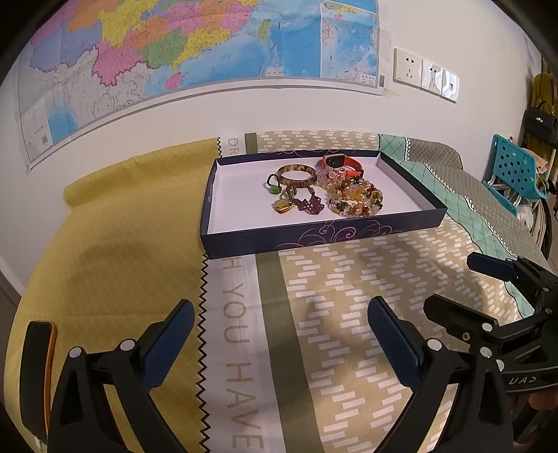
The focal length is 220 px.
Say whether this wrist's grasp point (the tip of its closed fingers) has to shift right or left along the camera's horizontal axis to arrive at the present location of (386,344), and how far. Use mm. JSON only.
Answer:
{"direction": "right", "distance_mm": 51}

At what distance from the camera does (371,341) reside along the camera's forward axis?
14.0 centimetres

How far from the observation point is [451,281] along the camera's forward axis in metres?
0.171

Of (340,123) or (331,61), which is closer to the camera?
(331,61)

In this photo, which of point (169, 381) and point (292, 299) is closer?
point (169, 381)

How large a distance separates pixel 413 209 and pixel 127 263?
1.238 feet

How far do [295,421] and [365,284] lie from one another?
0.129 meters

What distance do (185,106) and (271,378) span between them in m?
0.433

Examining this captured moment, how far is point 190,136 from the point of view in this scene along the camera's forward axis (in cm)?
35.9

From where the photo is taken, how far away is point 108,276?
0.599 feet

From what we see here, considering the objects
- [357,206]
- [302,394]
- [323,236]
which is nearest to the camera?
[302,394]

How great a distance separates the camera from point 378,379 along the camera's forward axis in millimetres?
117

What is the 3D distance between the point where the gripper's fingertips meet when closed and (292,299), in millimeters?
45

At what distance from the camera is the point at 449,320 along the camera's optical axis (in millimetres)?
88

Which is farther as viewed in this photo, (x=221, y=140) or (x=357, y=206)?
(x=221, y=140)

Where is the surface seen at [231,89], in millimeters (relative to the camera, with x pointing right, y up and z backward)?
(-90, 280, -314)

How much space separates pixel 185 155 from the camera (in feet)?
1.179

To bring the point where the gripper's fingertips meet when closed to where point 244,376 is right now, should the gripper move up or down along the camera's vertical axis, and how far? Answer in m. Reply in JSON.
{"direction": "down", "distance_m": 0.058}

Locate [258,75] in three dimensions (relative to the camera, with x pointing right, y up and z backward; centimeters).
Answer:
(-3.8, 30.4, -30.6)

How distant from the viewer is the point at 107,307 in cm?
15.4

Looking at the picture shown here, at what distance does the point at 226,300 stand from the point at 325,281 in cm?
8.8

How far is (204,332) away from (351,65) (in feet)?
1.633

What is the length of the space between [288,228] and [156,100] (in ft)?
1.198

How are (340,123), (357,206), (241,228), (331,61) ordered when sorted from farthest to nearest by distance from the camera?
1. (340,123)
2. (331,61)
3. (357,206)
4. (241,228)

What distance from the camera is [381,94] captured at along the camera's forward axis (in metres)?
0.353

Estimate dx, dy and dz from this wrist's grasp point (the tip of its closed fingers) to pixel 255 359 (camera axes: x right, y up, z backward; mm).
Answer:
(-17, -49, -4)

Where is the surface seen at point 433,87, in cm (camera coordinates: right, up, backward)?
(39.0, 38.9, -32.7)
